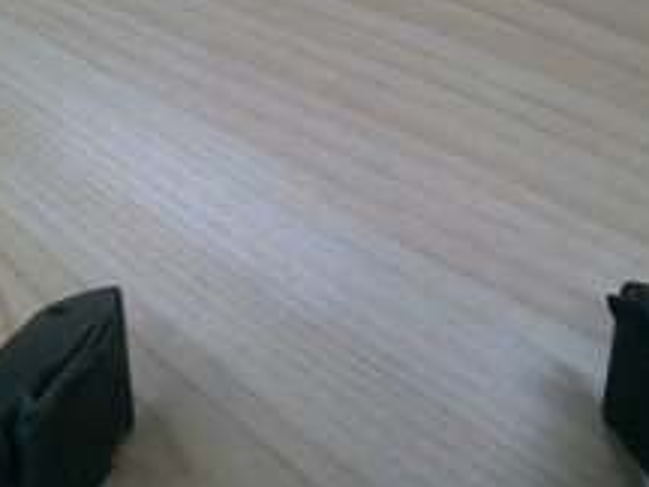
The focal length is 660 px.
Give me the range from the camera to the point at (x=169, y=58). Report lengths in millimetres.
The depth is 150 mm.
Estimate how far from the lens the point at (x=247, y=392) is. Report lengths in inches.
It's about 4.5 in away.
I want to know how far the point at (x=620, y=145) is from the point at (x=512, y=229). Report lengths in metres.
It's about 0.033 m.
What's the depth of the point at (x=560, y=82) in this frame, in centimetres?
15.0 cm from the camera.
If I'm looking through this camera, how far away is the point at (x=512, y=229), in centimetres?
The camera is 13.1 cm from the point at (x=512, y=229).
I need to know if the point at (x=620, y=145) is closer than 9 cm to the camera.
no
